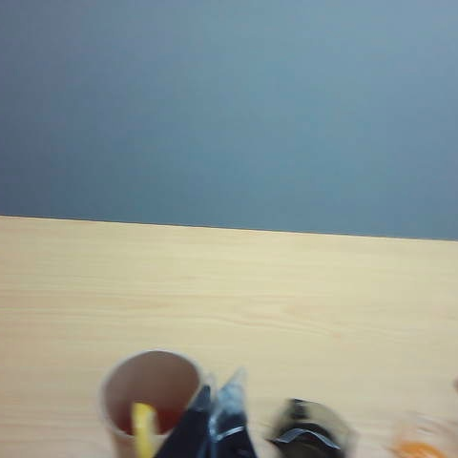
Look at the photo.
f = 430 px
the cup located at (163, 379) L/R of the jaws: Left.
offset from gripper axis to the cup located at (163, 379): Left 6.6cm and down 18.8cm.
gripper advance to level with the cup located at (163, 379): 17.6cm.
